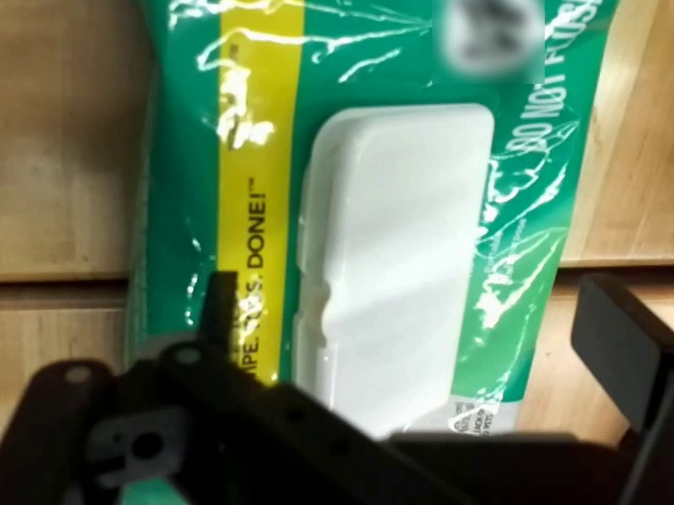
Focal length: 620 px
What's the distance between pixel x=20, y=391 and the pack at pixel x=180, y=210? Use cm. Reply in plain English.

About 11.5 centimetres, straight-line.

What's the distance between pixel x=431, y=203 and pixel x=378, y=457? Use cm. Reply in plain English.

About 11.4 centimetres, straight-line.

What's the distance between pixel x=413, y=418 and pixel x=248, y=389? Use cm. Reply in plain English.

About 13.2 centimetres, straight-line.

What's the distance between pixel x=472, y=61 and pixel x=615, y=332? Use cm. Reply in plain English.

About 8.4 centimetres, straight-line.

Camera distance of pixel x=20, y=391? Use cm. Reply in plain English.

22.4 centimetres, roughly.

